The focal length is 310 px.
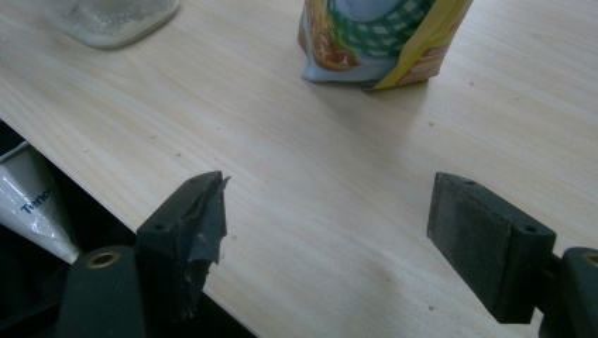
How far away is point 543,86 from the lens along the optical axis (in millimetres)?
181

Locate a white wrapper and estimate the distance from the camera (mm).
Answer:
[31, 204], 211 mm

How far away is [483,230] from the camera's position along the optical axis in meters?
0.073

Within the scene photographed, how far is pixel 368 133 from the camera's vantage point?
6.35 inches

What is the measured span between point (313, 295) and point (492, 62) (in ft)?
0.586

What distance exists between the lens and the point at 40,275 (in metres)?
0.209

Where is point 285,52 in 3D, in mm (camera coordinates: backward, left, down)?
(-191, 8, -73)

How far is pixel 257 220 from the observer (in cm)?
13.6

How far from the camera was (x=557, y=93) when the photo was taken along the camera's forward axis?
17.8 centimetres

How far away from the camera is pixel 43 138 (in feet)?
0.513

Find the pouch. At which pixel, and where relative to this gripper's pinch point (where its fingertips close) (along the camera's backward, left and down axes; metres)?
[381, 42], offset (-0.012, -0.025, -0.060)

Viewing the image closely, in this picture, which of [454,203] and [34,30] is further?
[34,30]

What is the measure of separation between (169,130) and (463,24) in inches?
8.02

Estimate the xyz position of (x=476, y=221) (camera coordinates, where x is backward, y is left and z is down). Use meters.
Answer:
(-0.076, -0.044, 0.013)

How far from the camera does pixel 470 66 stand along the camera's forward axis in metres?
0.188

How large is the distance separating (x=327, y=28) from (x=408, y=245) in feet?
0.338

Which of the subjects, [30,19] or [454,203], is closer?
[454,203]

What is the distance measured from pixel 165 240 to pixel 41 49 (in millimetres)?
205

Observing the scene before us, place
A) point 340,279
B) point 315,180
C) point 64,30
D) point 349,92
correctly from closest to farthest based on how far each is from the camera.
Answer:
point 340,279 → point 315,180 → point 349,92 → point 64,30
